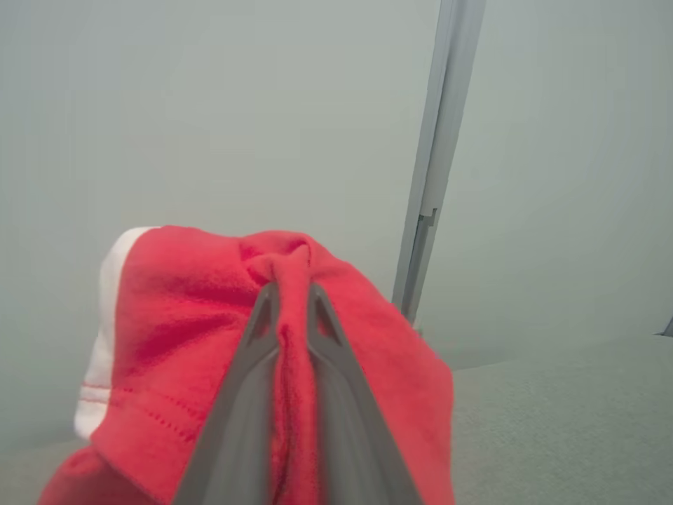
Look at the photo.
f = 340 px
Input: Can you tell me which is farther away, the surface at (34, 58) or the surface at (444, 303)?
Output: The surface at (444, 303).
Input: Can you tell me which is farther away, the surface at (568, 257) or the surface at (609, 124)?
Output: The surface at (568, 257).
Input: Looking at this photo, what's the depth of the surface at (189, 126)?
Output: Approximately 443 millimeters.
Input: what is distance between the surface at (189, 126) and the surface at (34, 58)
Output: Approximately 181 millimeters.
Input: Quick one: depth of the surface at (276, 137)?
Output: Approximately 493 millimeters.
Input: what depth is the surface at (16, 386) at
Output: Approximately 474 millimeters.
Input: Estimate the real-world distance between the surface at (568, 257) and the surface at (16, 386).
Output: Approximately 1101 millimeters.
Input: What is the true 3D distance from the surface at (444, 303) to the surface at (609, 124)?
Output: Approximately 460 millimeters.
